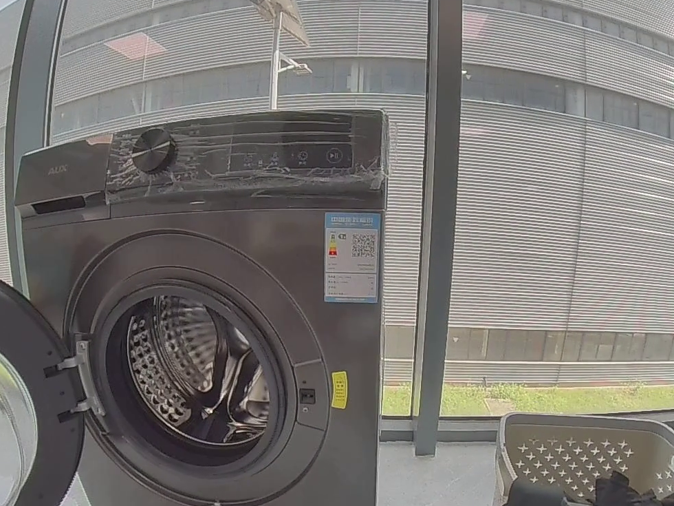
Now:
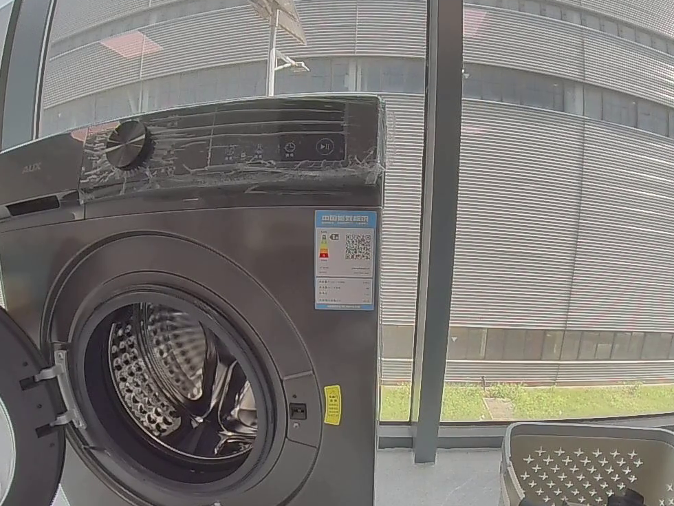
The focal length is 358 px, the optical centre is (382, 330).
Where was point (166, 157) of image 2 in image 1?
[188, 163]
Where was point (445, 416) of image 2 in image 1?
[445, 412]
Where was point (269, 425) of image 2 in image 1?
[280, 409]
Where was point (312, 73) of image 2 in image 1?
[315, 74]
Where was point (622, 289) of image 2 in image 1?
[616, 288]
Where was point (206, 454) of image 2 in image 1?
[217, 441]
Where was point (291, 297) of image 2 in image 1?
[302, 290]
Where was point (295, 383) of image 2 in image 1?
[305, 370]
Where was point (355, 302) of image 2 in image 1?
[362, 295]
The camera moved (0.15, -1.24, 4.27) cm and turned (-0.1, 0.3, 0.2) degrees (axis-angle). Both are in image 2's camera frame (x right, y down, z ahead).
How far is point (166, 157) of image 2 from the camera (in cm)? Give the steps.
In image 1: (188, 163)
Lens distortion: too large to triangulate
Estimated depth ≈ 34.4 cm
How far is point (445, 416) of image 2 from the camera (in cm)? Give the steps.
In image 1: (445, 412)
Lens distortion: small
With the camera's turn undone = (445, 412) rotated by (0.1, -0.3, -0.2) degrees = (443, 411)
Disparity in y = 411 − 416 = -5 px, too small to triangulate
Estimated depth ≈ 119.6 cm
